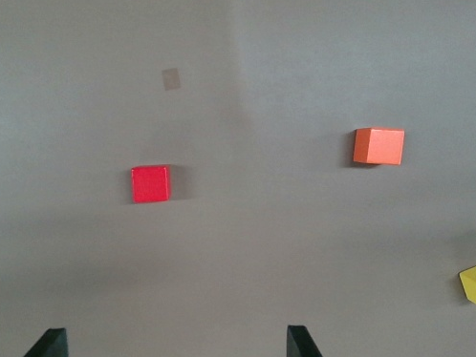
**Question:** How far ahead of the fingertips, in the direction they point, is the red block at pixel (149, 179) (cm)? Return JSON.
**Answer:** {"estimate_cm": 35.6}

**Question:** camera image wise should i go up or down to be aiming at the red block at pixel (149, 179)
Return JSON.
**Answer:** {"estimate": "up"}

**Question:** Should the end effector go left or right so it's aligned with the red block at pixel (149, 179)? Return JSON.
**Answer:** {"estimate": "left"}

